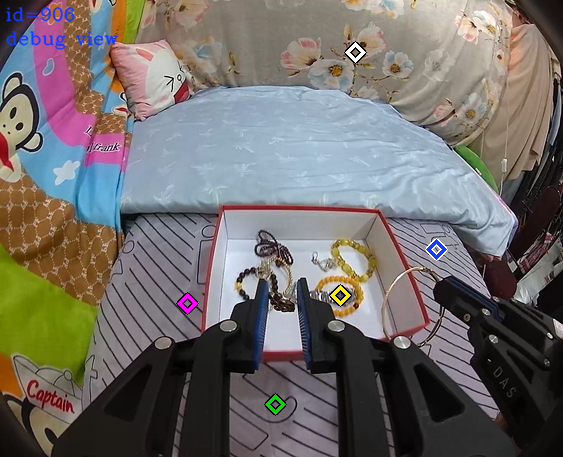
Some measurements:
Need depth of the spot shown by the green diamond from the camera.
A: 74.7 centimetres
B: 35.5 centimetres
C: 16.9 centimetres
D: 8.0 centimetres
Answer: C
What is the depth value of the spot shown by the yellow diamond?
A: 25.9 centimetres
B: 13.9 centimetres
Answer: A
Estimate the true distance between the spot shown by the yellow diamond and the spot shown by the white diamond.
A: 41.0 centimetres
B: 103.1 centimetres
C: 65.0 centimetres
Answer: B
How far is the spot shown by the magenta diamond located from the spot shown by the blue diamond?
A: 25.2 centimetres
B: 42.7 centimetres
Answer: B
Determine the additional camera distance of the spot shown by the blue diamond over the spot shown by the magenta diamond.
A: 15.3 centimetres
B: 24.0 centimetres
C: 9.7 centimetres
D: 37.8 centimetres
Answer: C
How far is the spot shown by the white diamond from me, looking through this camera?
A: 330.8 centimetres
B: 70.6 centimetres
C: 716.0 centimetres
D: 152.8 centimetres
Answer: B
